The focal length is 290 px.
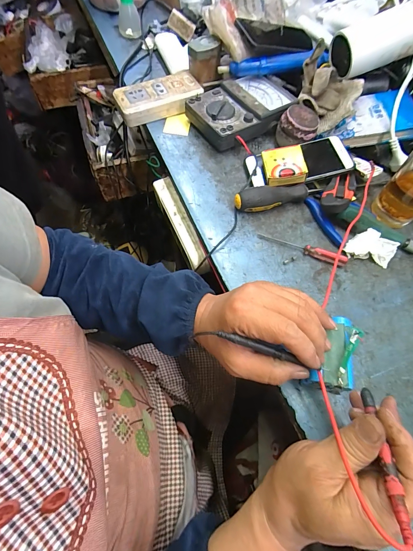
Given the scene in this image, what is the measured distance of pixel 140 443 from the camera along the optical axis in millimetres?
320

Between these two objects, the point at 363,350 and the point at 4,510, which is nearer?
the point at 4,510

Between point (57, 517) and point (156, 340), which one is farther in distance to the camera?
point (156, 340)

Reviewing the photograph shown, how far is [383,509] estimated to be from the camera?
19.4 cm

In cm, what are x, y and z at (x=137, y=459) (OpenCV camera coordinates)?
(-7.1, 19.1, 30.9)

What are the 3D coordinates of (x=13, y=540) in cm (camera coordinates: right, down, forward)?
(-11.3, 15.5, 17.8)

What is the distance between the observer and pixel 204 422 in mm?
629

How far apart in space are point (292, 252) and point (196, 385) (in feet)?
1.08

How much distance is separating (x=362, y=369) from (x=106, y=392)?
287mm

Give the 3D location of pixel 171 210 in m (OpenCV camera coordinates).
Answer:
(-0.055, -0.105, 0.454)

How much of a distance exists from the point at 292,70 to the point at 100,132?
1.379ft

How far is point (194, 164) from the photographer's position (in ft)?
1.51

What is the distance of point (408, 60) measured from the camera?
0.46 m

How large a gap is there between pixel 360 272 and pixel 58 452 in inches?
14.89

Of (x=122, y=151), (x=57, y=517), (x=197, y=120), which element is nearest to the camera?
(x=57, y=517)

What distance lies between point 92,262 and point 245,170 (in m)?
0.28

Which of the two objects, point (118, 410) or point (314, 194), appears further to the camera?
point (314, 194)

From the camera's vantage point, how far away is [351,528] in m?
0.20

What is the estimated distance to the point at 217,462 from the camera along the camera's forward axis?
2.094 feet

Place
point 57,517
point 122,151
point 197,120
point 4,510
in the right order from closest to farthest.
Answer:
point 4,510 < point 57,517 < point 197,120 < point 122,151

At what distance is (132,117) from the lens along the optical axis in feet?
1.57

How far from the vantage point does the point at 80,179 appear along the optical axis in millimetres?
1396

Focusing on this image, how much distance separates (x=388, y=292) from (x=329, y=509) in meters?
0.27
